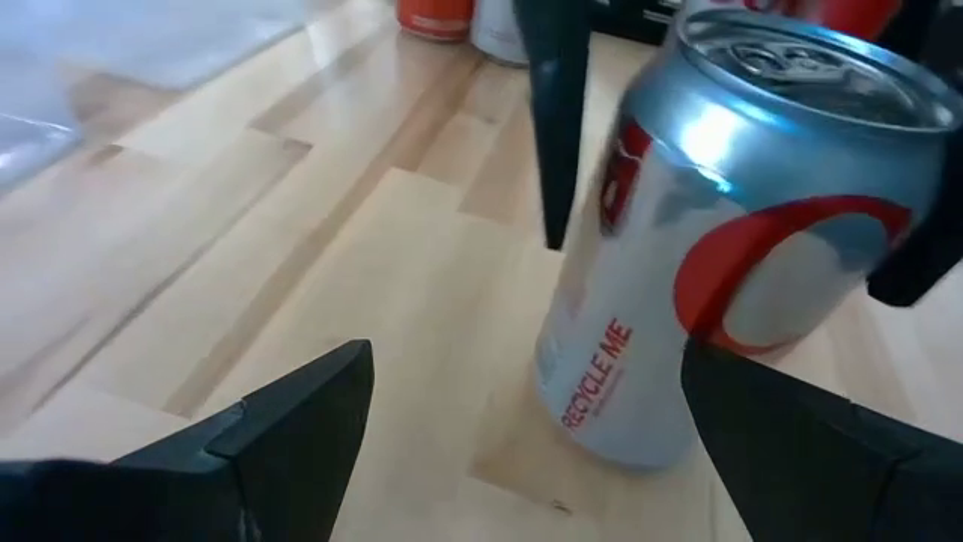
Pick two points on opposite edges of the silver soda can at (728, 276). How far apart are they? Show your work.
Real size ≈ 12.6 cm
Edges: (654, 467), (824, 29)
Size in pixels = √((824 − 654)² + (467 − 29)²) = 470 px
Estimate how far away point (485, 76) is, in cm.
35.0
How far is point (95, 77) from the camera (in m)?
0.279
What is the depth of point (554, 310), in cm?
14.8
